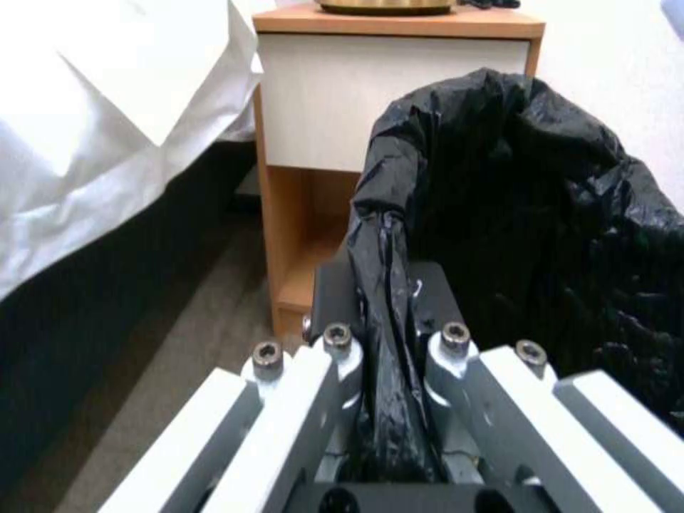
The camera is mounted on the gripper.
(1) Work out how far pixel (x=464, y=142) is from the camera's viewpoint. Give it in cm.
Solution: 17 centimetres
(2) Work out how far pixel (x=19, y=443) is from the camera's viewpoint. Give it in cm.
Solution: 30 centimetres
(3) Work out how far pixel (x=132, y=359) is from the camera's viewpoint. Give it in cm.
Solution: 67 centimetres
